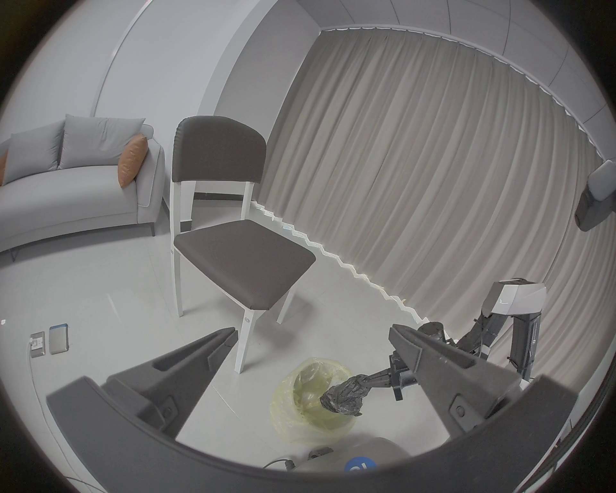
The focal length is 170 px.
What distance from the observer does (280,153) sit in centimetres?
195.9

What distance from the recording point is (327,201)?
1706 millimetres

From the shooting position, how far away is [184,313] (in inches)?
24.98

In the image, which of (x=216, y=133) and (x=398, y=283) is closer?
(x=216, y=133)

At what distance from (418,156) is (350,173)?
668 mm

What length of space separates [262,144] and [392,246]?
1325mm

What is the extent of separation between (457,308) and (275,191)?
237.4 cm

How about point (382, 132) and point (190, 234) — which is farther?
point (382, 132)

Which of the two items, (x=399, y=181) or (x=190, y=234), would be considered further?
(x=399, y=181)

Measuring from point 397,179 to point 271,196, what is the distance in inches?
59.76

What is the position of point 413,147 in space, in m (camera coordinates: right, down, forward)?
(0.954, -0.919, 1.214)

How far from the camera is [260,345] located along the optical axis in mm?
675

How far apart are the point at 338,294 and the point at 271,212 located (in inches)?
57.80

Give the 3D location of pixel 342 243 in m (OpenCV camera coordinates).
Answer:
(0.361, -0.044, 1.734)

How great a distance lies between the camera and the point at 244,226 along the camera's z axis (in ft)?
2.102

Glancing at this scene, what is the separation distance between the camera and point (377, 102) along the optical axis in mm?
1237

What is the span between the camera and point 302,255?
608 millimetres

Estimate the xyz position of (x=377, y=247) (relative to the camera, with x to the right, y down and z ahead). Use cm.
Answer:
(65.1, -0.3, 149.8)

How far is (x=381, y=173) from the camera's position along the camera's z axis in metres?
1.400

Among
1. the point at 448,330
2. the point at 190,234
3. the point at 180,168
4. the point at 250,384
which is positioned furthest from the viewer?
the point at 448,330

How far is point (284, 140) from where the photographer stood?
1902mm

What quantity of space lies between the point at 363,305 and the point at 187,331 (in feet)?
3.828

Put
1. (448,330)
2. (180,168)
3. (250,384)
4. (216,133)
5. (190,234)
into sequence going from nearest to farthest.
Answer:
(180,168) → (216,133) → (190,234) → (250,384) → (448,330)
